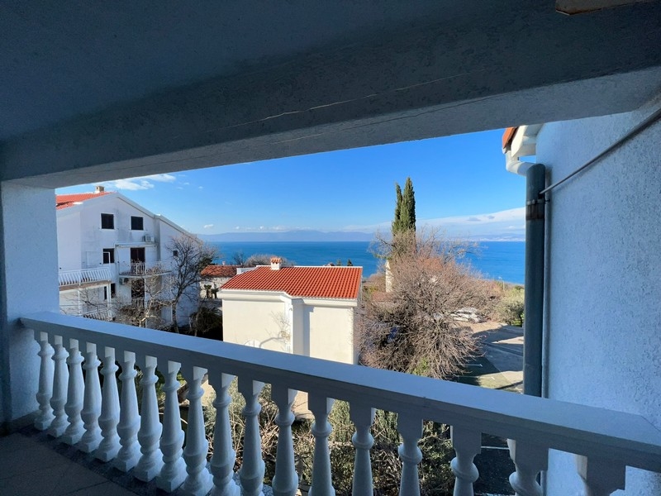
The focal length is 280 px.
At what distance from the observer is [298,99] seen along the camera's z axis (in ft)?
3.07

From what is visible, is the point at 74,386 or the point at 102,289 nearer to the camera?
the point at 74,386

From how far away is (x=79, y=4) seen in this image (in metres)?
0.72

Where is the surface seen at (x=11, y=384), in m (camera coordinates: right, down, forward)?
(-1.90, 0.81, 1.67)

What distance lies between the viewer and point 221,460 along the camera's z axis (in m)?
1.07

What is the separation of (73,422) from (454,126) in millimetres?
2309

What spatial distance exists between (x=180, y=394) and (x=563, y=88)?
5.66m

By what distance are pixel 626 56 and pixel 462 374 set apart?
8.10m

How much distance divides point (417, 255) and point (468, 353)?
10.4ft

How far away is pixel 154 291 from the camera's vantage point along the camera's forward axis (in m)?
9.41

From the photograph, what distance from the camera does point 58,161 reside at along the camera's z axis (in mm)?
1466

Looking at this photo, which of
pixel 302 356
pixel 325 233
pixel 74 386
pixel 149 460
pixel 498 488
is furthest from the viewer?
pixel 325 233

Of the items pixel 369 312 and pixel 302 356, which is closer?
pixel 302 356

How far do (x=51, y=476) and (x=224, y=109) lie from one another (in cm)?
186

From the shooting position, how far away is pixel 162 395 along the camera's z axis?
17.0 feet

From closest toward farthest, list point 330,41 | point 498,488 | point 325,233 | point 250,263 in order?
point 330,41, point 498,488, point 250,263, point 325,233

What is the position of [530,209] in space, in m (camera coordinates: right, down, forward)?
(1.13, -0.22, 1.59)

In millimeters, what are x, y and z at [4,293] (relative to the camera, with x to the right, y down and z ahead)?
(-1949, 274, 1677)

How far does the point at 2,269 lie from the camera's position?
5.55 feet

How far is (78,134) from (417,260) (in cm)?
845

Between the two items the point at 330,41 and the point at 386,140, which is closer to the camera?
the point at 330,41

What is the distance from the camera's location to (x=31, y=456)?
4.77 feet

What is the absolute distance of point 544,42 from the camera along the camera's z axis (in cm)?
68
